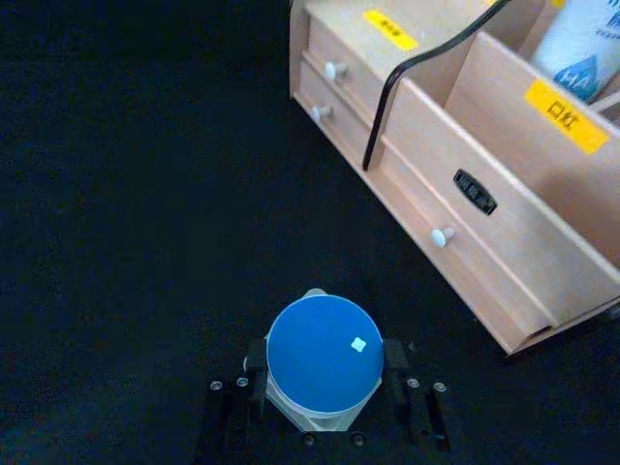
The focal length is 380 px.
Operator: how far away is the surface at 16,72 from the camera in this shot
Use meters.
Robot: About 0.342 m
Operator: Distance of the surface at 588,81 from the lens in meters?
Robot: About 0.212 m
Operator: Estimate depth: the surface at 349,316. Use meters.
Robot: About 0.159 m
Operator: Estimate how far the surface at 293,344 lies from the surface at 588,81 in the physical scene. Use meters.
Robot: About 0.217 m
